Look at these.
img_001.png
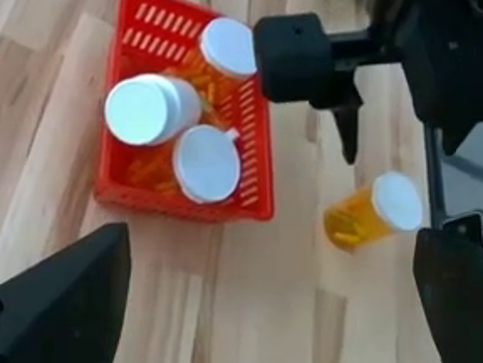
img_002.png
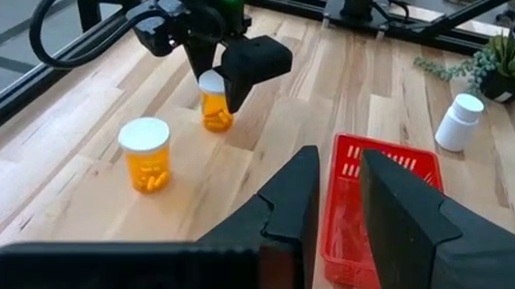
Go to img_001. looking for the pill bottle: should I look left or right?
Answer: Right.
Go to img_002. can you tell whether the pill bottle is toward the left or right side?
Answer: Left.
